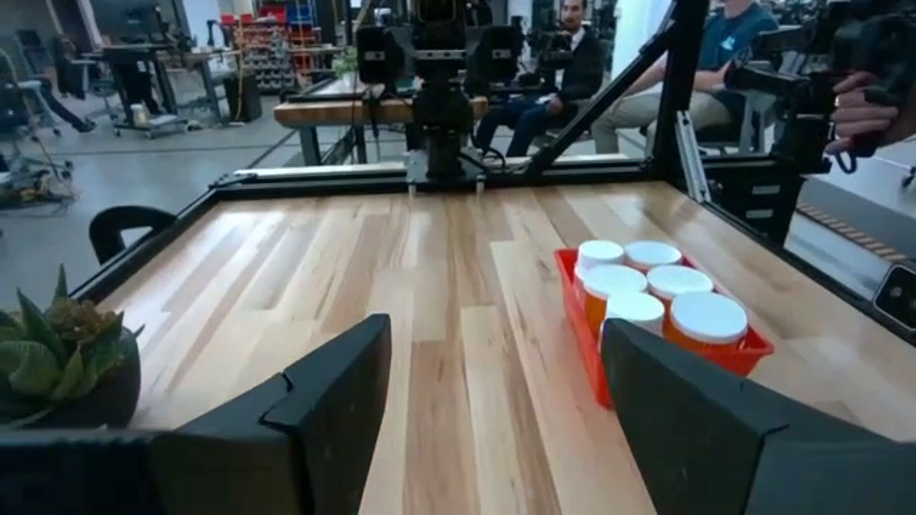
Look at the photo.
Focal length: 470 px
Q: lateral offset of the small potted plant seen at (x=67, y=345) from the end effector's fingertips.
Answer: left by 23.6 centimeters
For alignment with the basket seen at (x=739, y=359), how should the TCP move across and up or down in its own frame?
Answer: right by 15.7 centimeters; down by 9.5 centimeters
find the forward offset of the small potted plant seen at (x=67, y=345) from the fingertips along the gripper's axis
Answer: roughly 13.4 centimeters
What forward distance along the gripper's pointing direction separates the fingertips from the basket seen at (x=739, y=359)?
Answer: roughly 14.5 centimeters
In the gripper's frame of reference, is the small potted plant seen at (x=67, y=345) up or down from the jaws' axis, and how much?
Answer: down by 7.9 centimeters
